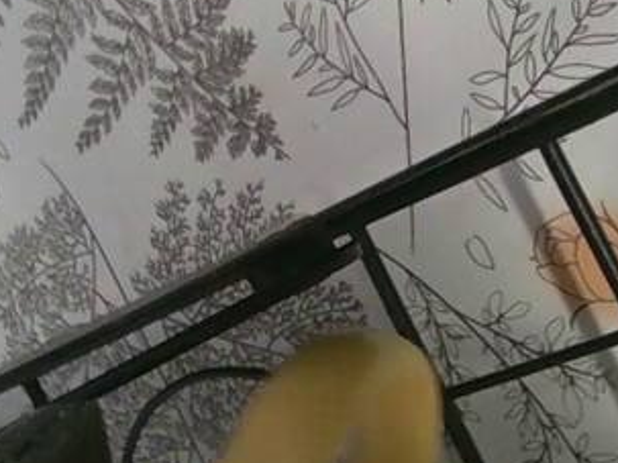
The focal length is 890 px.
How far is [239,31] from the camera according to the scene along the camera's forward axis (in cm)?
17.5

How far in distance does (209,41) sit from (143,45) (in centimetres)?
1.7

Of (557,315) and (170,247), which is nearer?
(557,315)

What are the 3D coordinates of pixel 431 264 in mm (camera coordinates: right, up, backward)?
(24, -6, -168)

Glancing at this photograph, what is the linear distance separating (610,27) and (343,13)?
5.0cm

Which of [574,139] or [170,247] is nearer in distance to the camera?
[574,139]

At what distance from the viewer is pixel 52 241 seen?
218 millimetres

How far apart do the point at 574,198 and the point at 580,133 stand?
0.020 metres

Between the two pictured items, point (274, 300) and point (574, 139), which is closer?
point (574, 139)

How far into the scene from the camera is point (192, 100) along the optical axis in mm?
186

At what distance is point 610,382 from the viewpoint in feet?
0.514

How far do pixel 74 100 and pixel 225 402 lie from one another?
0.246 ft

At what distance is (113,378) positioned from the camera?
0.711 ft

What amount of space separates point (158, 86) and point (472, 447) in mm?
98

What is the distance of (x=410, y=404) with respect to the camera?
0.131 metres

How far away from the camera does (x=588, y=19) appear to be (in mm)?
141

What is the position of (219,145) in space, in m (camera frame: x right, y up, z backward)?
(-0.018, 0.018, -0.186)

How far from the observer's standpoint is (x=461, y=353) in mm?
170

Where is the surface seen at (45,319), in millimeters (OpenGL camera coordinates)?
(-63, -21, -226)

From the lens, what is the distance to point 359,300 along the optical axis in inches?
7.02

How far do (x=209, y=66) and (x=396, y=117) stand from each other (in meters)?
0.043
